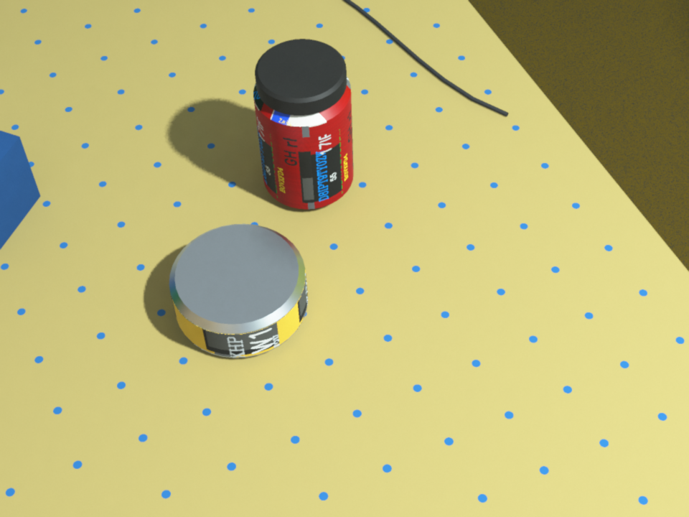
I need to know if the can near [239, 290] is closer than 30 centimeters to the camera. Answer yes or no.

No.

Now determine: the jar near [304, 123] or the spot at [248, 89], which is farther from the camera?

The spot at [248, 89].

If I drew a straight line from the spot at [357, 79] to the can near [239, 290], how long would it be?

23.3 centimeters.

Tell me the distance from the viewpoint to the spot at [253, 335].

72.0 centimeters.

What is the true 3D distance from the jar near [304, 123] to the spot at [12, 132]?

24.9 centimeters.

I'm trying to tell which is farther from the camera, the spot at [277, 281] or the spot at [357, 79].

The spot at [357, 79].

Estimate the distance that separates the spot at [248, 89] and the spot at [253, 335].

24.0 centimeters.

